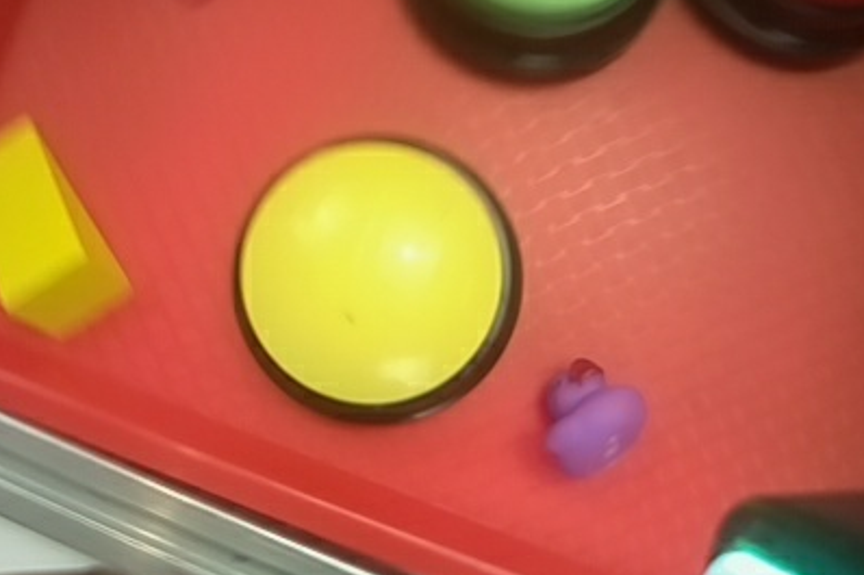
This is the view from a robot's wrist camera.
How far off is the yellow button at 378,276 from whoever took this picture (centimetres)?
19
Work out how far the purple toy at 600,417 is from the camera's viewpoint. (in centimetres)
21
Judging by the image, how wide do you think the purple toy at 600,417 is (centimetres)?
3
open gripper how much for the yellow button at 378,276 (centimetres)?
8
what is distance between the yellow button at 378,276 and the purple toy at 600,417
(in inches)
3
